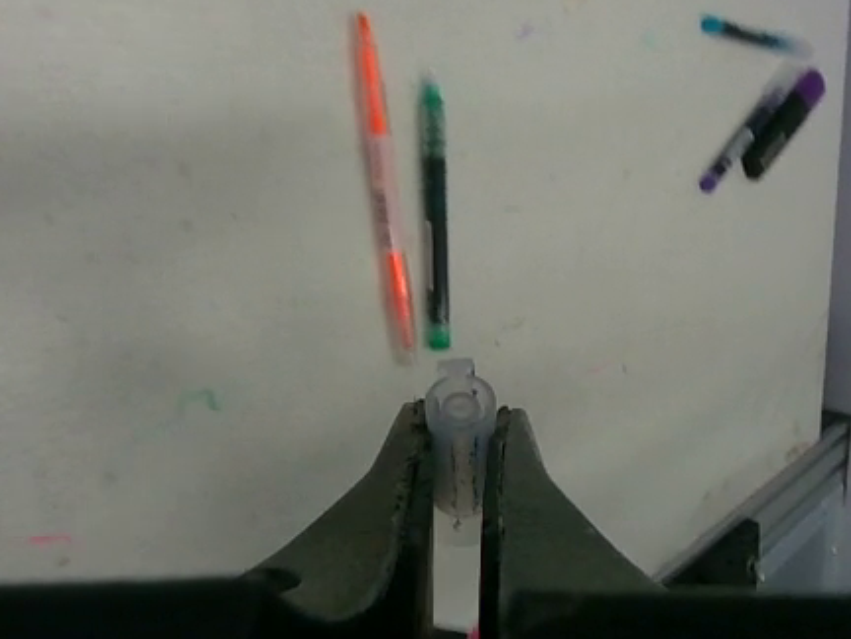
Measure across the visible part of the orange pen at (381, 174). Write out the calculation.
True span ≈ 14.0 cm
Edge pixels: (360, 14), (406, 353)
Span in pixels = √((406 - 360)² + (353 - 14)²) = 342 px
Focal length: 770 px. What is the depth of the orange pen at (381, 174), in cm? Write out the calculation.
Depth = focal length × true span / span in pixels = 770 × 14.0 / 342 = 31.5 cm
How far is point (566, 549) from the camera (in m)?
0.081
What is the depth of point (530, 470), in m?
0.108
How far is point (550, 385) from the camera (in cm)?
41.6
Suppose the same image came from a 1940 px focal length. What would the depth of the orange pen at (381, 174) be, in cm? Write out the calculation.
Depth = focal length × true span / span in pixels = 1940 × 14.0 / 342 = 79.4 cm
